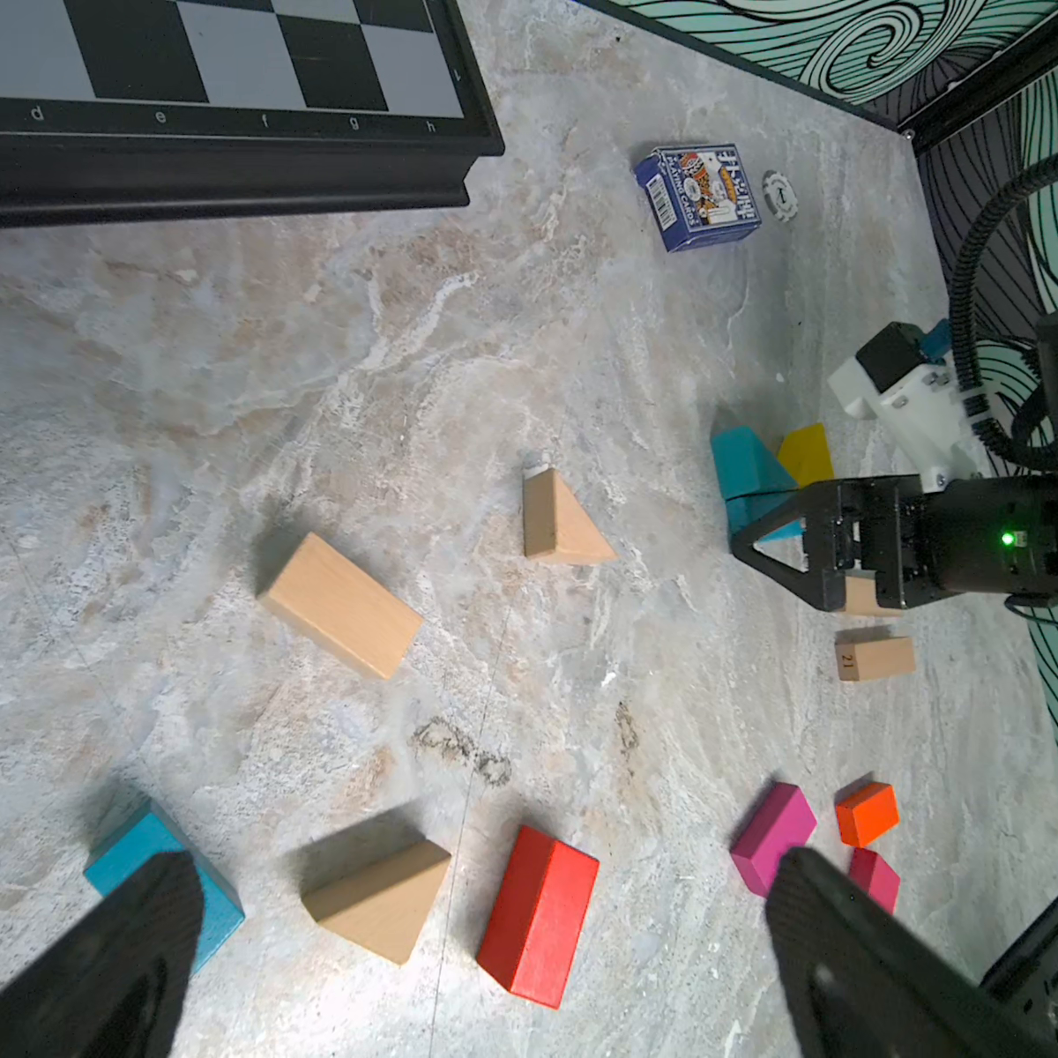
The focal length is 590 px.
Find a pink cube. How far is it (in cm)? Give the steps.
Position in the image: (781, 828)
Edge pixels: (744, 880), (803, 795)
Apparent span = √((803 - 744)² + (880 - 795)²) = 103 px
True span ≈ 6.2 cm
Depth = focal length × true span / apparent span = 590 × 6.2 / 103 = 35.5 cm
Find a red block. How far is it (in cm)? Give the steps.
Position in the image: (540, 909)
Edge pixels: (495, 902), (580, 930)
Apparent span = √((580 - 495)² + (930 - 902)²) = 89 px
True span ≈ 3.9 cm
Depth = focal length × true span / apparent span = 590 × 3.9 / 89 = 25.9 cm
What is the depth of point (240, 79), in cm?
23.6
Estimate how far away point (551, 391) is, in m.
0.337
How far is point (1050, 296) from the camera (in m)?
0.585
